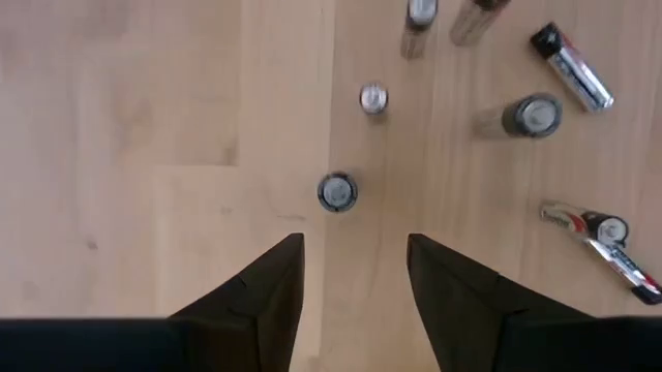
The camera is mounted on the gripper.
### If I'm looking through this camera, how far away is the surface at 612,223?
The surface at 612,223 lies at roughly 11.1cm from the camera.

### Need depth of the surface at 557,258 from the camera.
The camera sees the surface at 557,258 at a depth of 15.6cm.

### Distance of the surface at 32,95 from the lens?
The surface at 32,95 appears at a camera distance of 18.5cm.

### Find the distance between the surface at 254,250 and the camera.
The surface at 254,250 lies at roughly 17.6cm from the camera.

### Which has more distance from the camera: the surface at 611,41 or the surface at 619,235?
Between the surface at 619,235 and the surface at 611,41, the object deeper in the scene is the surface at 611,41.

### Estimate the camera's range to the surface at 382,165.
The distance from the camera to the surface at 382,165 is 16.3cm.

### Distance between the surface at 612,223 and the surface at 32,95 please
Measured point to point, the surface at 612,223 and the surface at 32,95 are 28.0cm apart.

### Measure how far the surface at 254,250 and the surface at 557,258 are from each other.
The direct distance between the surface at 254,250 and the surface at 557,258 works out to 14.8cm.

